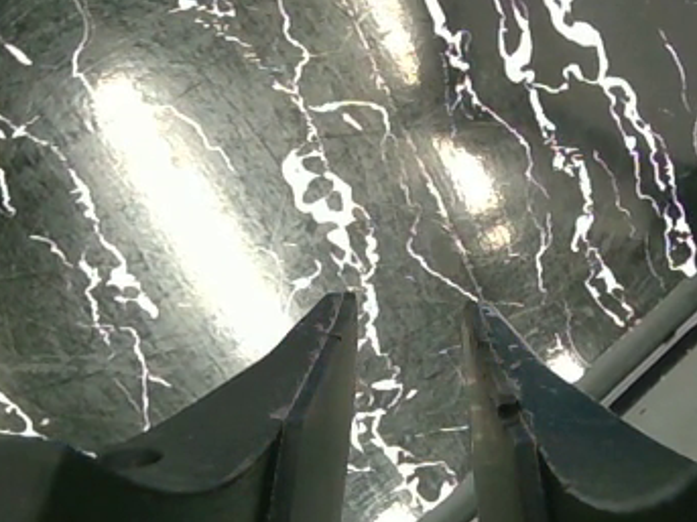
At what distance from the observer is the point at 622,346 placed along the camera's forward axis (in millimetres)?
469

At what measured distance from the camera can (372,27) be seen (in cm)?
36.1

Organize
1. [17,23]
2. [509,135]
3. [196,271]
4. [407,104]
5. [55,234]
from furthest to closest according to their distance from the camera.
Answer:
[509,135] > [407,104] > [196,271] > [55,234] > [17,23]

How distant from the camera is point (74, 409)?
33.7 cm

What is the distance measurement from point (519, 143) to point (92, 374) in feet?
0.764

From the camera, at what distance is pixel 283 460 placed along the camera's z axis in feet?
0.251

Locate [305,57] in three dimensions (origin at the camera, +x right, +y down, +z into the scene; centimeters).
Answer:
(-1.9, -9.1, 35.0)

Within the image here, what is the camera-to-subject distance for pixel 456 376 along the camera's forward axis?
417 millimetres

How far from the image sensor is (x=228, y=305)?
0.356 meters

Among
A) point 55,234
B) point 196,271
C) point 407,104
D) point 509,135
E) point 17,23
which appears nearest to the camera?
point 17,23

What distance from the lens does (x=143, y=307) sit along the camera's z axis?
341 millimetres

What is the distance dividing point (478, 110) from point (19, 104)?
0.686 ft

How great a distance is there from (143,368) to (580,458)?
11.54 inches

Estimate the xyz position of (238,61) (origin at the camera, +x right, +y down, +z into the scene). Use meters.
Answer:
(-0.046, -0.085, 0.338)

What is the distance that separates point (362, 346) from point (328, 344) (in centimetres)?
27.7

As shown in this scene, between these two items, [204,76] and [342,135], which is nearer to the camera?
[204,76]

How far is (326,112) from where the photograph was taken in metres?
0.359

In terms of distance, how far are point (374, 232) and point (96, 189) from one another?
5.02 inches

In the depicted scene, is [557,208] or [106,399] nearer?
[106,399]

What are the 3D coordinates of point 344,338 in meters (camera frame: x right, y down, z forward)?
(0.000, 0.012, 0.124)

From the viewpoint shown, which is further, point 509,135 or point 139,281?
point 509,135

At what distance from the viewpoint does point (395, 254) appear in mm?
388

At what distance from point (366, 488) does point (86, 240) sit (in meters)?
0.185
